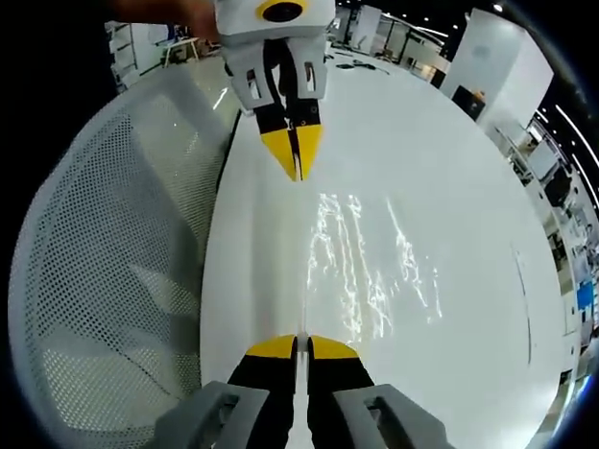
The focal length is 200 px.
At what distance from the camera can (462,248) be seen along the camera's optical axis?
0.238 metres

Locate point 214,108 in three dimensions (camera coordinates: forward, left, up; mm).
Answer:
(269, 135, 189)

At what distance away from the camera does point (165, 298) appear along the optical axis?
5.71 inches

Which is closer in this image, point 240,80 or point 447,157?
point 240,80

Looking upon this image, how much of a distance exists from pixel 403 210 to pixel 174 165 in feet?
0.980

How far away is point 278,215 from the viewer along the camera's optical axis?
0.730ft

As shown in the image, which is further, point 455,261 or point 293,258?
point 455,261

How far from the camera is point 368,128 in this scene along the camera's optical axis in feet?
1.182

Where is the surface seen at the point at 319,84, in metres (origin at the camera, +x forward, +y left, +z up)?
(0.134, -0.015, 0.112)

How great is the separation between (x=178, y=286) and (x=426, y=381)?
0.281 meters

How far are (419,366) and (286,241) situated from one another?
0.664 ft

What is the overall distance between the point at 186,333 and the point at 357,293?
17.1 cm

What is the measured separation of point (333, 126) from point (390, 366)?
14.74 inches

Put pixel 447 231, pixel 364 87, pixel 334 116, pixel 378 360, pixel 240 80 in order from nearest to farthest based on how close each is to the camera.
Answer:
pixel 240 80
pixel 378 360
pixel 447 231
pixel 334 116
pixel 364 87

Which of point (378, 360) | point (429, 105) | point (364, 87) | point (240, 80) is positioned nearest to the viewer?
point (240, 80)

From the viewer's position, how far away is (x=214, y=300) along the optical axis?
0.543 ft

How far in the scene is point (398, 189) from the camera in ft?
0.902

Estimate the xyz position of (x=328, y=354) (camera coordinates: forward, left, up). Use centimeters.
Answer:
(8.2, -1.4, -6.1)

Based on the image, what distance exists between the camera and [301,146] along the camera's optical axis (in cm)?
15.1

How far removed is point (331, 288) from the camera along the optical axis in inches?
7.36

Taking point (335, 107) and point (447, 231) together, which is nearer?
point (447, 231)

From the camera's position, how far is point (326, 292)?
0.184 metres

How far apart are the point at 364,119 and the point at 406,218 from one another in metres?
0.256
